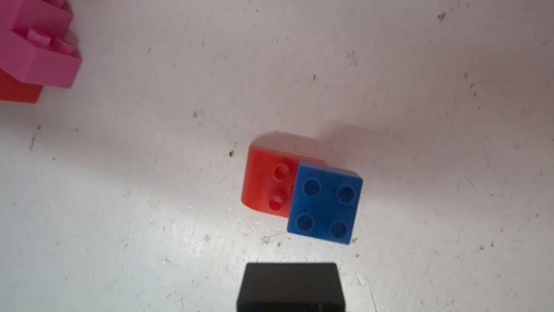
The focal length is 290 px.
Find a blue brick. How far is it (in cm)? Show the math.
Location: (327, 187)
Edges: (317, 238), (332, 167)
Size in the image = √((332 - 317)² + (238 - 167)²) = 73 px
Actual size ≈ 3.3 cm
Distance = focal length × actual size / size in the image = 290 × 3.3 / 73 = 13.1 cm
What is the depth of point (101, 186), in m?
0.192
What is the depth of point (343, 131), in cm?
17.5
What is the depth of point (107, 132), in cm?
18.7
